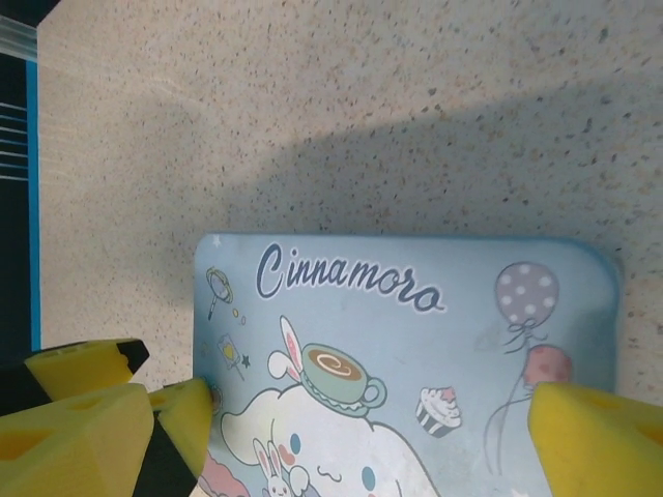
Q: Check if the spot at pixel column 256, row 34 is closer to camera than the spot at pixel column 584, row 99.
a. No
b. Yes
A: a.
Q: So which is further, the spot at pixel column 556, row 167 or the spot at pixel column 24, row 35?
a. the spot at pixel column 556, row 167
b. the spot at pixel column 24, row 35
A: b.
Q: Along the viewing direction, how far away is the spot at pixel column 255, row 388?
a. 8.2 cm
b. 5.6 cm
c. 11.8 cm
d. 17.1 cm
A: d.
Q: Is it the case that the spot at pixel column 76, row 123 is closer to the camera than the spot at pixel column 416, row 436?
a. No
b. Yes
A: a.
